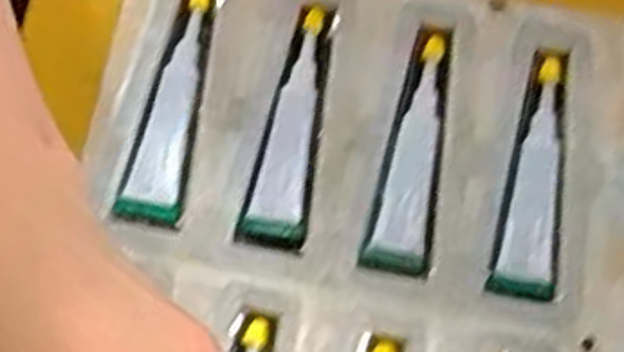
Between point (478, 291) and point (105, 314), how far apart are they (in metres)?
0.144

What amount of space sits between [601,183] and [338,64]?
9.7cm

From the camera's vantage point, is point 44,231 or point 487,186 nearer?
point 44,231

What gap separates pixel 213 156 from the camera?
0.393 metres

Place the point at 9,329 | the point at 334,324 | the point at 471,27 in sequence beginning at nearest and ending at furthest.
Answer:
the point at 9,329 → the point at 334,324 → the point at 471,27

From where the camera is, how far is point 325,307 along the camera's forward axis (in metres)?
0.374

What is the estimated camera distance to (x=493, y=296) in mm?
382

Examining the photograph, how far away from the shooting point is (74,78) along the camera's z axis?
40.3 centimetres

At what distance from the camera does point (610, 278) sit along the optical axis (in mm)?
383

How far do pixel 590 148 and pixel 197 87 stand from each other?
135 mm

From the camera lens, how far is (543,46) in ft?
1.357

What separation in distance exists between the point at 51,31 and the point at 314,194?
4.30 inches

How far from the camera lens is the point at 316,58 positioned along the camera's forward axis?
406mm

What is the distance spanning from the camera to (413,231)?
390 mm

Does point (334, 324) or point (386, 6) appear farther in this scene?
point (386, 6)

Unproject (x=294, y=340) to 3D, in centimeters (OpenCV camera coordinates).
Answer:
(-0.6, 5.2, 37.3)

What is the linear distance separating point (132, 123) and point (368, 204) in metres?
0.085

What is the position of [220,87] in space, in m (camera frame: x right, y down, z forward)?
(-0.031, -0.030, 0.400)

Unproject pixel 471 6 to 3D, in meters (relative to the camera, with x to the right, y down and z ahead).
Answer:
(0.056, -0.060, 0.413)

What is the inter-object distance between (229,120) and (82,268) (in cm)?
11.4

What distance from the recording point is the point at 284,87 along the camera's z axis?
40.1cm

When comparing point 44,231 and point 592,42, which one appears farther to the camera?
point 592,42

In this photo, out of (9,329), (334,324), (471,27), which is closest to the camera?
(9,329)
